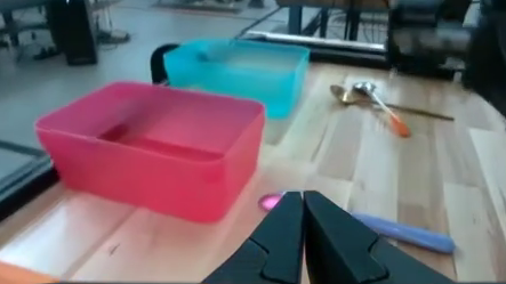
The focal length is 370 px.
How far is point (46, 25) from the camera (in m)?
3.481
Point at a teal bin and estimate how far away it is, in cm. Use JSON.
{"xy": [238, 73], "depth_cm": 48.0}
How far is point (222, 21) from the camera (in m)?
4.639
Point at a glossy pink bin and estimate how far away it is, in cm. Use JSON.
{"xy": [118, 129], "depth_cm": 42.5}
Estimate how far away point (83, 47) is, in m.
3.240
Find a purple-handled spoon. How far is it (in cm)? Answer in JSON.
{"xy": [431, 240], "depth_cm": 29.6}
